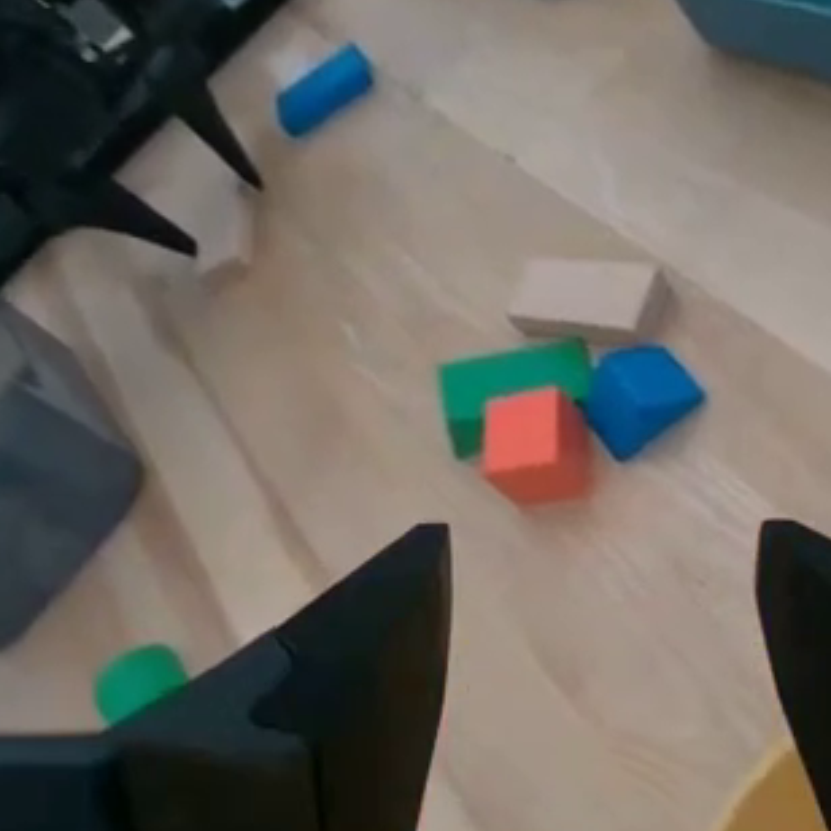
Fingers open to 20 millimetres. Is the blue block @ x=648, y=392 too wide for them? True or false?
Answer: true
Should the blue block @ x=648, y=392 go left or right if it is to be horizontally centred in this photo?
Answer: left
